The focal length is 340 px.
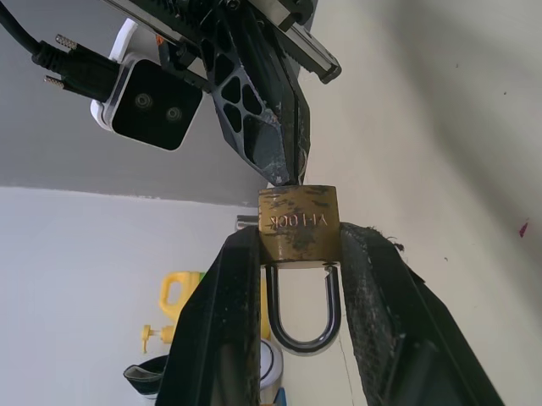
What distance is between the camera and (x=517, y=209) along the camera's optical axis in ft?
0.503

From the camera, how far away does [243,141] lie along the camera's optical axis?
0.112m

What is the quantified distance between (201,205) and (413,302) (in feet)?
3.102

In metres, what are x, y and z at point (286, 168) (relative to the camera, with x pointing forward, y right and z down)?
(0.105, 0.005, -0.012)

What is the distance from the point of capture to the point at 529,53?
0.500ft

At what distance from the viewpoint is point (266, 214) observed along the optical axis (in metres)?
0.099

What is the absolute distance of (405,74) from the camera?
25.8 cm

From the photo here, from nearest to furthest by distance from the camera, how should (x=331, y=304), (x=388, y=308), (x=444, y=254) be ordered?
1. (x=388, y=308)
2. (x=331, y=304)
3. (x=444, y=254)

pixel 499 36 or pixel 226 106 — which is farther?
pixel 499 36

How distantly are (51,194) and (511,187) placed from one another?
100.5 centimetres

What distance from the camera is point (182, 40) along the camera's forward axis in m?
0.129

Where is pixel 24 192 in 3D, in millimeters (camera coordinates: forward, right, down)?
(860, -645, -35)

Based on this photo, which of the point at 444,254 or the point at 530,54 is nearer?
the point at 530,54

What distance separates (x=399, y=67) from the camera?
0.267 metres

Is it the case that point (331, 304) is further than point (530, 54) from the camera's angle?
No

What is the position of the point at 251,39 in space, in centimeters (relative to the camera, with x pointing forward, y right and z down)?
(10.7, -0.6, -5.4)

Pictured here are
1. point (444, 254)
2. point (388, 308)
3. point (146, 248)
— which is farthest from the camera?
point (146, 248)

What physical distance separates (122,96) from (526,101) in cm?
18.7

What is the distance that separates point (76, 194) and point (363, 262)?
3.228 feet

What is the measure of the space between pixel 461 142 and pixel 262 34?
0.460 feet

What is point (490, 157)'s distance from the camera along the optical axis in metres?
0.171

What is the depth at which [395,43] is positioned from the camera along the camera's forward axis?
27.6cm

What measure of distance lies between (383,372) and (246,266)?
0.113 ft
